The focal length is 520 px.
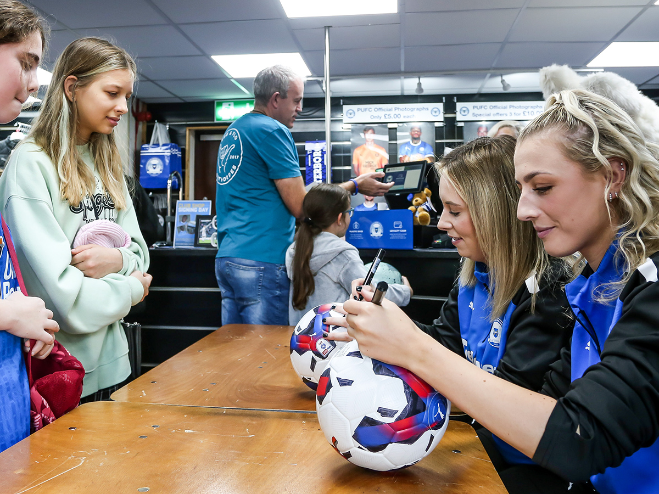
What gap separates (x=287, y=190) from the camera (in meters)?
2.41

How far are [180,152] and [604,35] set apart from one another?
17.5 ft

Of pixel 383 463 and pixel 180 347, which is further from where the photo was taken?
pixel 180 347

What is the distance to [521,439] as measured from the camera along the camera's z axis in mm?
778

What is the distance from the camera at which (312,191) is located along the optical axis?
2453 millimetres

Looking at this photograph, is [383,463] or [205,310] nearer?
[383,463]

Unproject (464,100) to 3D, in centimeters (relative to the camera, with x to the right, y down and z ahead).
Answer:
(179, -197, 708)

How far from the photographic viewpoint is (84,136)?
4.87 feet

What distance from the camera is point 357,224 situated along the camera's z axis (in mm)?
3055

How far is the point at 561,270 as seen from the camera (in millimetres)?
1190

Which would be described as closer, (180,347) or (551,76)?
(551,76)

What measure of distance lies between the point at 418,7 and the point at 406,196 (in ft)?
6.37

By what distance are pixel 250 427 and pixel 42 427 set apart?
0.43 m

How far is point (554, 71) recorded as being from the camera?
249 cm

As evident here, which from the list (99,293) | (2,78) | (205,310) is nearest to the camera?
(2,78)

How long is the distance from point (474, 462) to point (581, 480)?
19 cm

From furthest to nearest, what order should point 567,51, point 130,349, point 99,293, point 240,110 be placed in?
1. point 240,110
2. point 567,51
3. point 130,349
4. point 99,293

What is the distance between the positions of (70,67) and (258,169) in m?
1.09

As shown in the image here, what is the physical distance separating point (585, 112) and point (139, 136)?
7.12 m

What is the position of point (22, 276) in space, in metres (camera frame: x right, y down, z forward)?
(-0.73, 0.07, 1.17)

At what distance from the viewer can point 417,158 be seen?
685 centimetres

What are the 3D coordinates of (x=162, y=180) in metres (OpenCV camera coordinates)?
(-2.35, -0.94, 7.05)

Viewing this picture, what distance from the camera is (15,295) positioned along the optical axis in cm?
97
